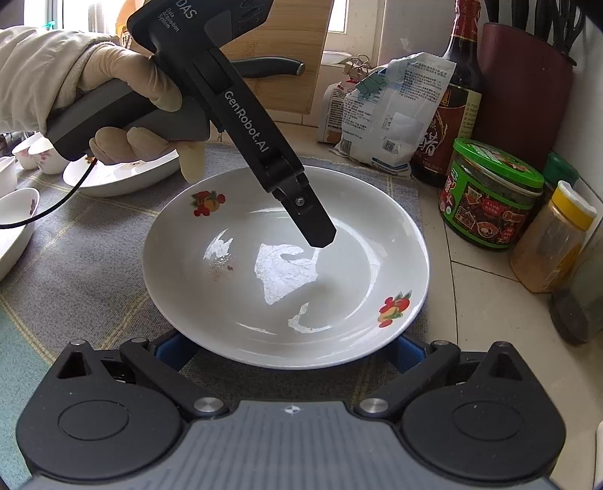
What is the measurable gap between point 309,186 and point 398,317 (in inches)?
2.95

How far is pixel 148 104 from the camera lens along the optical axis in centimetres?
13.6

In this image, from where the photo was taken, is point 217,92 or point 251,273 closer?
point 217,92

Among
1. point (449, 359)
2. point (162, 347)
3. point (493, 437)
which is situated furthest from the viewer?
point (162, 347)

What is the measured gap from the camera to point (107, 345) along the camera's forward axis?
13.8 cm

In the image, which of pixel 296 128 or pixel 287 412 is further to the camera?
pixel 296 128

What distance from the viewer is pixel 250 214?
0.653 ft

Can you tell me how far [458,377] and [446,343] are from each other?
14 millimetres

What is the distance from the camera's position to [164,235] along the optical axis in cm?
15.0

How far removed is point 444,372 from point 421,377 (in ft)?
0.041

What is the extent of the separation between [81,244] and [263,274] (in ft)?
0.581

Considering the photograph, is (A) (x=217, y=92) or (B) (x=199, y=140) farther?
(B) (x=199, y=140)

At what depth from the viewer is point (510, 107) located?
0.679 feet

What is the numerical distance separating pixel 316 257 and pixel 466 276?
0.130 metres

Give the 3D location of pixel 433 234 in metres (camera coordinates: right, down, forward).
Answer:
(0.131, -0.022, 0.234)

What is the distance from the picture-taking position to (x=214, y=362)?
0.139 m

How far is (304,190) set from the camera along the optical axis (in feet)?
0.433

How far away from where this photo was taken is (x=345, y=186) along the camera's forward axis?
20.4cm

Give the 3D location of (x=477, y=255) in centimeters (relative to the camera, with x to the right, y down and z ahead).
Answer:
(17.2, -0.3, 21.8)

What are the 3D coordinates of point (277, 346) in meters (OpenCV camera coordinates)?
(-0.007, 0.043, 0.134)

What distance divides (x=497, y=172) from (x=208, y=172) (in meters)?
0.286

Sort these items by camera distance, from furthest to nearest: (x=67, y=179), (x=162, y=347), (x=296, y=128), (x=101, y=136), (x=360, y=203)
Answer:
(x=296, y=128)
(x=67, y=179)
(x=360, y=203)
(x=101, y=136)
(x=162, y=347)

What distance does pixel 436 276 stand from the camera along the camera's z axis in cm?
19.6
